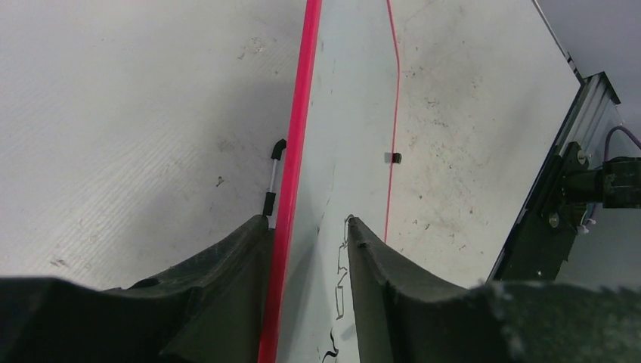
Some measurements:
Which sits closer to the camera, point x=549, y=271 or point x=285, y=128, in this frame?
Point x=285, y=128
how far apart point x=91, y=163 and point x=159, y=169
Around 5.7 centimeters
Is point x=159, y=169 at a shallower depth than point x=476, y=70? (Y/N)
Y
